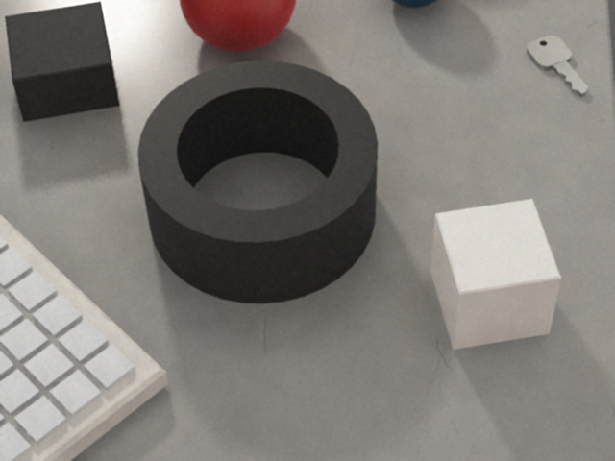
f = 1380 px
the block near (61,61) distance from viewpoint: 704 mm
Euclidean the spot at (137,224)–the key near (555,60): 240 mm
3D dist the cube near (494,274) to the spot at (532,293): 20 mm
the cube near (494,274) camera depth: 602 mm
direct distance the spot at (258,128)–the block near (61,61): 108 mm
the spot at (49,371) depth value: 609 mm
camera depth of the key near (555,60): 737 mm
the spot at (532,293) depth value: 606 mm
